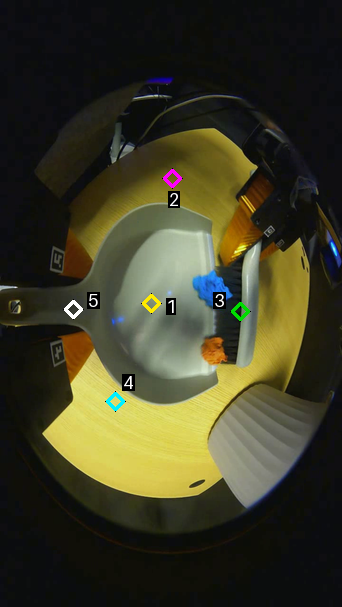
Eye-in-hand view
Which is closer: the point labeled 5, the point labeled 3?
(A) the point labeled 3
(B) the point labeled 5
(B)
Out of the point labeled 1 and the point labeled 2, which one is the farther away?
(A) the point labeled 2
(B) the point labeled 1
(A)
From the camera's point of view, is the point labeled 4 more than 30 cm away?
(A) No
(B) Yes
(A)
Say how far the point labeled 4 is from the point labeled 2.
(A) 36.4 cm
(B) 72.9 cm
(A)
